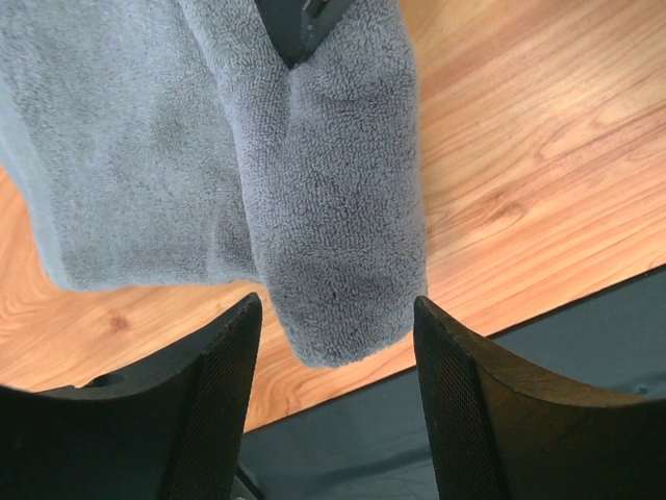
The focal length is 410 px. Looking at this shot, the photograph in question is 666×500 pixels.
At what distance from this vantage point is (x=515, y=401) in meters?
0.063

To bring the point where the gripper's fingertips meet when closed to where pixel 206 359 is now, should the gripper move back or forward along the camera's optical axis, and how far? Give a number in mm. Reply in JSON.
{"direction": "back", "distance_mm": 61}

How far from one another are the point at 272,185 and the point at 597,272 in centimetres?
16.0

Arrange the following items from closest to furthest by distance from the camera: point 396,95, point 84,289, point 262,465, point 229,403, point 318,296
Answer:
point 229,403
point 396,95
point 318,296
point 84,289
point 262,465

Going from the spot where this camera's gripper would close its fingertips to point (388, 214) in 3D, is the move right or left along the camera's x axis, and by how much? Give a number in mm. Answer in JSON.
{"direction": "right", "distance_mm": 20}

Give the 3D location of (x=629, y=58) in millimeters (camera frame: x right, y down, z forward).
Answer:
(115, -77, 159)

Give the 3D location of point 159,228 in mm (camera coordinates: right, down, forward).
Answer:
(-95, -13, 214)

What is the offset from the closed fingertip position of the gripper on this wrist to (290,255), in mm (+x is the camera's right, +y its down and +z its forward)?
(-18, -19, 12)

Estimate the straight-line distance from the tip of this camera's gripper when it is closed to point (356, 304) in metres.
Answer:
0.018

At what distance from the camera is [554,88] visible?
16.9 cm

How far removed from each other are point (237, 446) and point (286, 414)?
0.170 metres

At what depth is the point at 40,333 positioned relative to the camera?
11.91 inches

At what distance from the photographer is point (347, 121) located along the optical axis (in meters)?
0.147

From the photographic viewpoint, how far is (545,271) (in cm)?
20.0

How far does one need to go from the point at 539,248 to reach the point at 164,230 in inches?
7.50

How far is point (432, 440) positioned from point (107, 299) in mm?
243

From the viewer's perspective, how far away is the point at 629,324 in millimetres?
199

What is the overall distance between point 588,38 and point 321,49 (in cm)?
10.9

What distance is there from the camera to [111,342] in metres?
0.289

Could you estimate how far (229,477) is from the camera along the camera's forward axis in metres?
0.107

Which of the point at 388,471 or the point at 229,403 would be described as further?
the point at 388,471

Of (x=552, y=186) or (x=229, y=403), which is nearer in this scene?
(x=229, y=403)

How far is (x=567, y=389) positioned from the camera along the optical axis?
7.1cm

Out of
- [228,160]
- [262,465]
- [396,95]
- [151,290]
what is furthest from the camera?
[262,465]

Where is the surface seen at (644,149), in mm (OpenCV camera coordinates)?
(129, -44, 170)

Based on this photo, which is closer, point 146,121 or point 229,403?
point 229,403

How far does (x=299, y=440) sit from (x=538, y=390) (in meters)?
0.248
